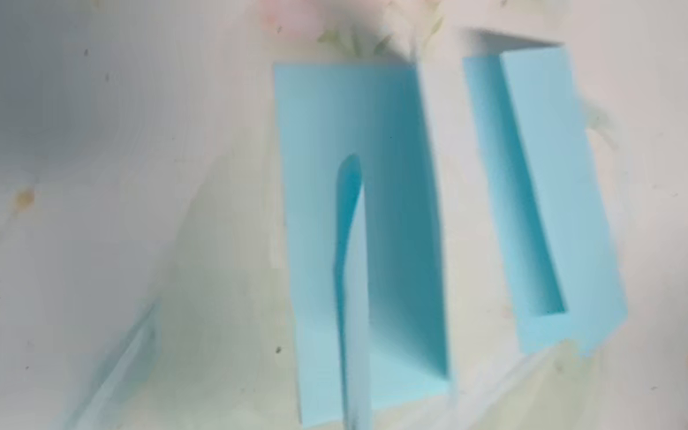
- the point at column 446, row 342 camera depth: 0.242 metres
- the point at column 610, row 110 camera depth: 0.289 metres
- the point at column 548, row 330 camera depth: 0.263 metres
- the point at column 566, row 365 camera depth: 0.267 metres
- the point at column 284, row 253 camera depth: 0.215 metres
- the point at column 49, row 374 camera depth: 0.184 metres
